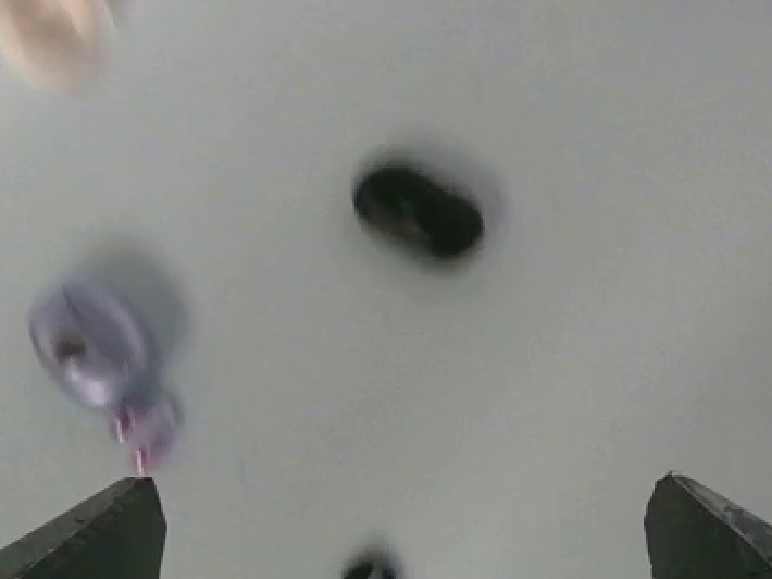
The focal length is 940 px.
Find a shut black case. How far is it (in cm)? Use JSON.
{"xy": [418, 212], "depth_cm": 44.1}
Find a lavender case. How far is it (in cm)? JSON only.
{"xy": [92, 325], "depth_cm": 43.0}
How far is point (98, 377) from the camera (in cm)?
42.5
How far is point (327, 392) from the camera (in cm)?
45.1
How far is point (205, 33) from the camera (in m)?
0.480
